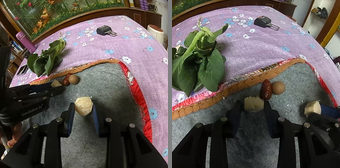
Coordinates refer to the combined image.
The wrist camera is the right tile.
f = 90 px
The pale cut fruit chunk at (253,104) is approximately 2.6 cm in width.
The distance between the lens and the red date at (266,89) is 12.7 cm.
Between the round brown fruit at (278,87) and the black buckle at (263,21), the more distant from the lens is the black buckle.
